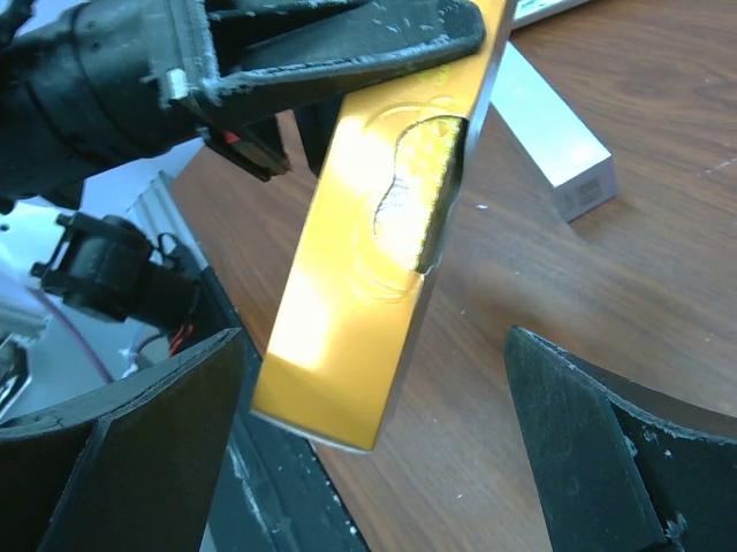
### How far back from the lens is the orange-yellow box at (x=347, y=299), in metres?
Looks like 0.134 metres.

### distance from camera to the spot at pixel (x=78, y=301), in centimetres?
I'd say 38.7 centimetres.

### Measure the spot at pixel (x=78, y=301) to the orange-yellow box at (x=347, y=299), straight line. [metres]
Just about 0.356 metres.

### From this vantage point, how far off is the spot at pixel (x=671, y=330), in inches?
That's 10.0 inches.

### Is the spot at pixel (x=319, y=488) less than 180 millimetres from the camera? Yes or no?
No

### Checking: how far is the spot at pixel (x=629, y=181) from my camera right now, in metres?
About 0.301 metres from the camera.

